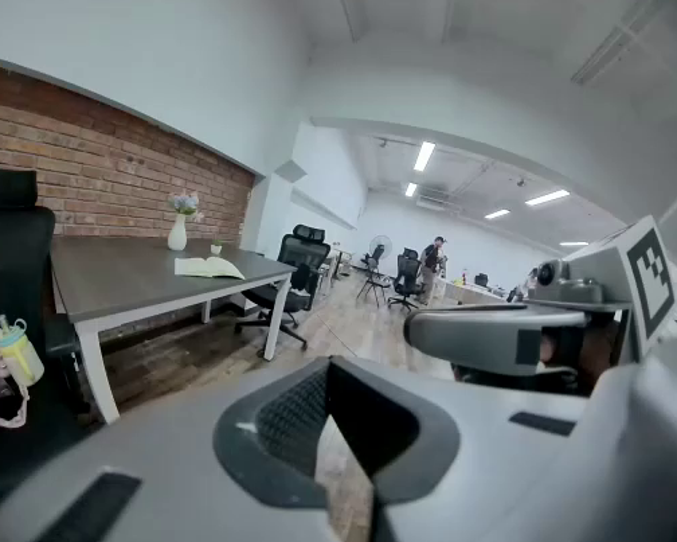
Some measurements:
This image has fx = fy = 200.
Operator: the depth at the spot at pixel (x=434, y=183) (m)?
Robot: ~4.81 meters
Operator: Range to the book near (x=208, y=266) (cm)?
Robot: ~79 centimeters
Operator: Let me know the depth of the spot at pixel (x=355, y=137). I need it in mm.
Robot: ~3585 millimeters
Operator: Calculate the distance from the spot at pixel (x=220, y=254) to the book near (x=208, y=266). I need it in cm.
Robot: ~38 centimeters
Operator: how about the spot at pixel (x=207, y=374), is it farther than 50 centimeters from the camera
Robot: Yes
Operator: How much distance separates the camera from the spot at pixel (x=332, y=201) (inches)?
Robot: ~146 inches
